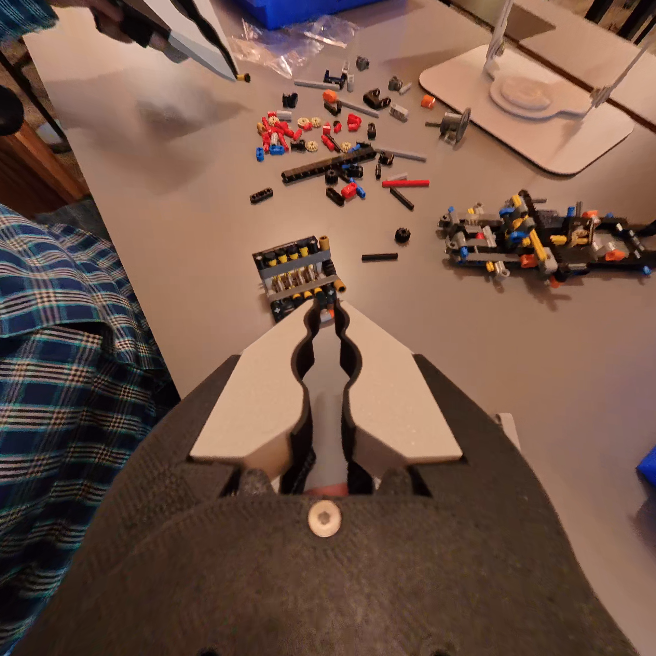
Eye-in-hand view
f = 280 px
depth of the surface at 46,225 relative to the surface at 491,494, how much more
[A] 23 cm
[B] 47 cm
=> A
depth of the surface at 58,146 relative to the surface at 96,189, how much more
[A] 22 cm
[B] 48 cm
[C] 103 cm
[D] 10 cm
=> C
depth of the surface at 38,168 relative to the surface at 470,457, how much more
[A] 12 cm
[B] 24 cm
[C] 102 cm
[D] 50 cm
=> D
